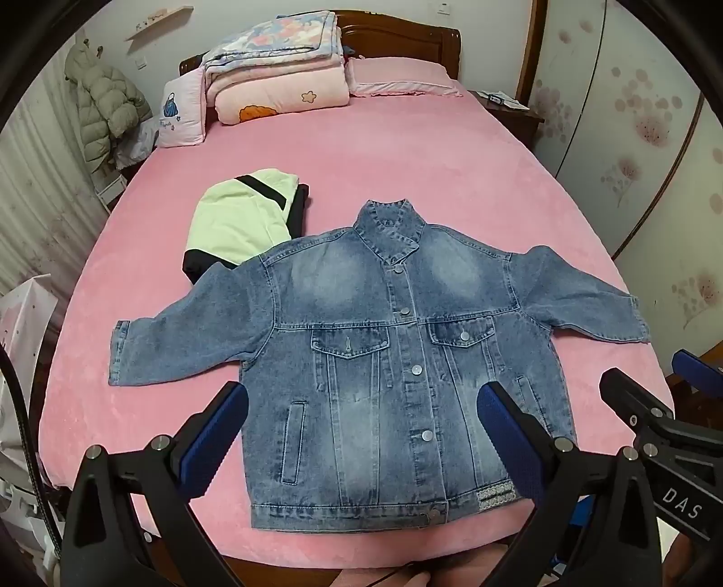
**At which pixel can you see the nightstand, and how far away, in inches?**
(511, 113), 48.1 inches

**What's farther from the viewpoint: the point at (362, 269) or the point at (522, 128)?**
point at (522, 128)

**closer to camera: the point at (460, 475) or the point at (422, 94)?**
point at (460, 475)

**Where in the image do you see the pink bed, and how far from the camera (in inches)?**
(407, 172), 28.8 inches

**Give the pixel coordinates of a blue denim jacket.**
(375, 361)

